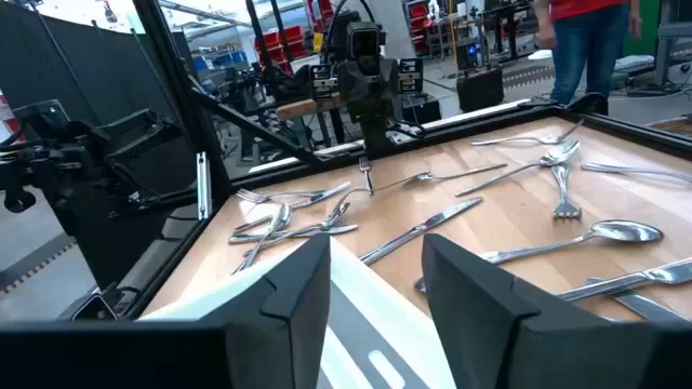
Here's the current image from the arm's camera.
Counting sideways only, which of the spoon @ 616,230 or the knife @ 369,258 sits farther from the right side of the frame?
the knife
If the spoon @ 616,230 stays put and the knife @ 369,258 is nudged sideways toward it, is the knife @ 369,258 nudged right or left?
right
